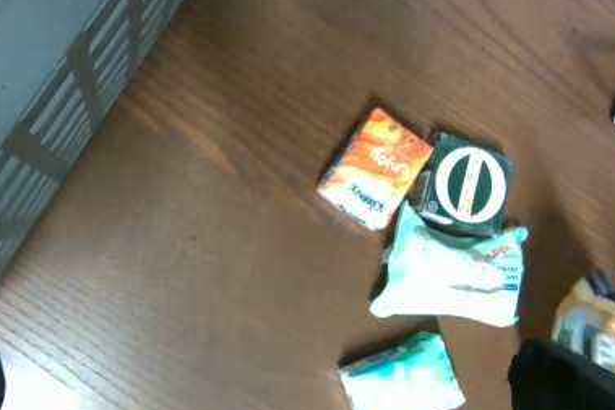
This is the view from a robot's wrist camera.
* **the packet at x=455, y=274 L-R distance from jaws:** right: 0.141 m
* **Up/down (gripper camera) from the tool axis to the grey basket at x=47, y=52:** up
* **gripper approach offset of the grey basket:** 0.038 m
